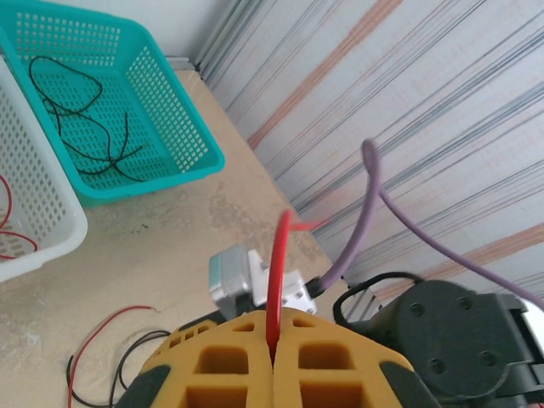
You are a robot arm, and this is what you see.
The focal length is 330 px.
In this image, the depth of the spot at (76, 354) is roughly 410 mm.
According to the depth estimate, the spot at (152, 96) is 655 mm from the camera.
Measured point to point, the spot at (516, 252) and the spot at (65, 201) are 784 mm apart.
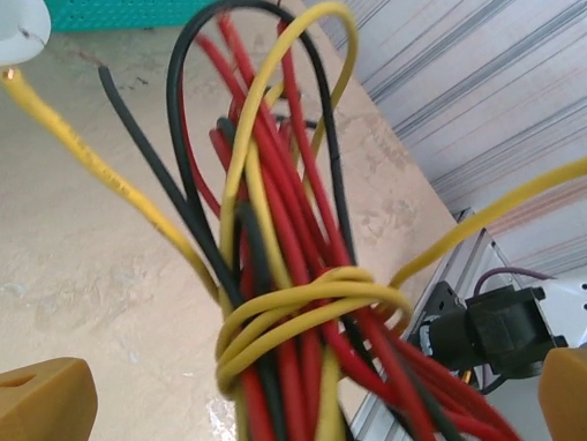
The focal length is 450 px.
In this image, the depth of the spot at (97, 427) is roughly 292 mm.
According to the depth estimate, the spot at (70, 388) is 90 mm from the camera.
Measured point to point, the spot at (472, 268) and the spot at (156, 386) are 521 mm apart.
